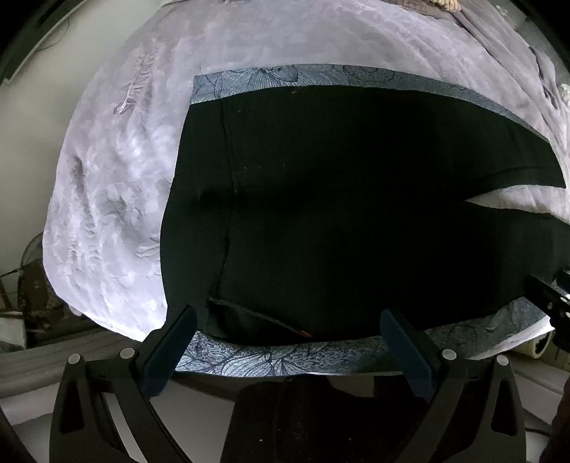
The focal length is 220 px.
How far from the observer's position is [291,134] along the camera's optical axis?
0.707 ft

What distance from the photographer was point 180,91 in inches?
9.64

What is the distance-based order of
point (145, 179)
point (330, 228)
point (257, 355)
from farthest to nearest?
point (145, 179), point (330, 228), point (257, 355)

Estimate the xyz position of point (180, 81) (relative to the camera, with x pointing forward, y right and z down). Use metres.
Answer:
(0.247, -0.168, -0.255)

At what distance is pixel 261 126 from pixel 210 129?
0.207 feet

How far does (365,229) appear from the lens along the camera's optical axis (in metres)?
0.195

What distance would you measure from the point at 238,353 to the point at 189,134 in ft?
0.811

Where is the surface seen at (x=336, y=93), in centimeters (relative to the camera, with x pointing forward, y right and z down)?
(21.9, 6.1, -18.2)

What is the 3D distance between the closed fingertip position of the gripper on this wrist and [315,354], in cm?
6.1

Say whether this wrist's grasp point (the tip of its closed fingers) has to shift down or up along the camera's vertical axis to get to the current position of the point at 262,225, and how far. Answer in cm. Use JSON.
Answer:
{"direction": "up", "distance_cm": 5.0}

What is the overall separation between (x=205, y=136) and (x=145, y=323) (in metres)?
0.234

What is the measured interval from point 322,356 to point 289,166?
0.177m

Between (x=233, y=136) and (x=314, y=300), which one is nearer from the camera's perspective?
(x=314, y=300)

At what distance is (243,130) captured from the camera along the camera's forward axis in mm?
219

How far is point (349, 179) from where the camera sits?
0.206m

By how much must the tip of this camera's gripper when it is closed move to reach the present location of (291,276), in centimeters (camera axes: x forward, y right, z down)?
(5.0, 0.4, -0.7)

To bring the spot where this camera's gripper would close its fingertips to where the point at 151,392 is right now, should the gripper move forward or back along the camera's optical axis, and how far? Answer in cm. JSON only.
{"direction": "back", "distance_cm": 7.7}

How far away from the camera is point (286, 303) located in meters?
0.175

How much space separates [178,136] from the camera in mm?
233

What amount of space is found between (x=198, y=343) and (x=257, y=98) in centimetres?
27.2

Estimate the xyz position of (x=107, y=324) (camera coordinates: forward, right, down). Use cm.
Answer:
(22.2, -26.0, 11.8)

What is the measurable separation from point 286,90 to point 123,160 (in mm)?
249

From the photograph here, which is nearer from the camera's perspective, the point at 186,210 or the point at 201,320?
the point at 201,320

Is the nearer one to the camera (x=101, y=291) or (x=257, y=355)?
(x=257, y=355)

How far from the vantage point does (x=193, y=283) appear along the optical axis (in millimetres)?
182

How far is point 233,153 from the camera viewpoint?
219 mm

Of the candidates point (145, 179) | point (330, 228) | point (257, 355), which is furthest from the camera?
point (145, 179)
